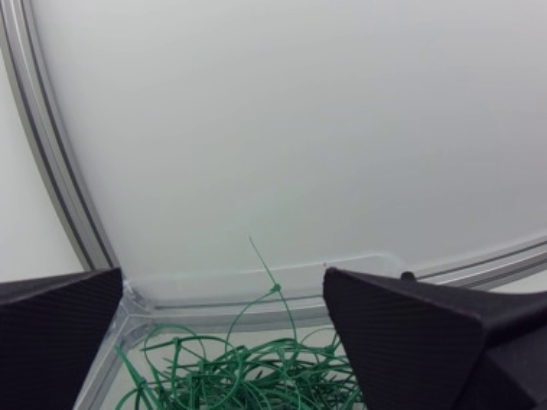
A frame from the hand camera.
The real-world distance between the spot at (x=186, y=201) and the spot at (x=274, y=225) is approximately 12 cm.
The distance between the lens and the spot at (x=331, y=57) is 34 cm.
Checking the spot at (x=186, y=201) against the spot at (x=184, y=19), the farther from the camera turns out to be the spot at (x=186, y=201).
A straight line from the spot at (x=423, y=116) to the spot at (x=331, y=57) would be 13 cm long.
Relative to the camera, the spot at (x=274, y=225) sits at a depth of 43 cm.
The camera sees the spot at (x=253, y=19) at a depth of 32 cm.
